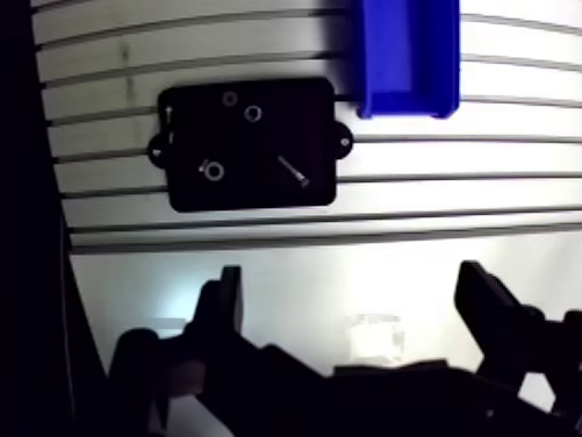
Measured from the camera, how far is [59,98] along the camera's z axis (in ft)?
1.60

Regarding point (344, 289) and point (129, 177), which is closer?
point (129, 177)

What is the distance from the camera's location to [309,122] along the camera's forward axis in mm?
505

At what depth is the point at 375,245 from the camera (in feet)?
1.84

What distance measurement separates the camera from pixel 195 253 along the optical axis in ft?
1.83

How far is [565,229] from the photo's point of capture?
557mm

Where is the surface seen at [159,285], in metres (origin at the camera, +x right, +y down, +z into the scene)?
(-0.175, 0.090, 0.576)

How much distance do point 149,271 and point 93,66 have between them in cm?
27.4

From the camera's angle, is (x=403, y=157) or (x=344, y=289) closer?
(x=403, y=157)

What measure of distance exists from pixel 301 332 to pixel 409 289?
0.16 m

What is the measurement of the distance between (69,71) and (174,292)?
0.32 meters

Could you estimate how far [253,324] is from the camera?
1.991 ft

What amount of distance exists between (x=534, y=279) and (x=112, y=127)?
0.62 metres

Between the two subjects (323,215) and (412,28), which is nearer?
(412,28)

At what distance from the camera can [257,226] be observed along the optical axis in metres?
0.56

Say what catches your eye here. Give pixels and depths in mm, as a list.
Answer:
- slotted aluminium table (502, 163): 530 mm
- blue bin (404, 71): 487 mm
- black tray (246, 145): 514 mm

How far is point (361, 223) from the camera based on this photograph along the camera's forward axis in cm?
56.0

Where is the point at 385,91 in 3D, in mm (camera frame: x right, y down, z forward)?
(110, -147, 495)
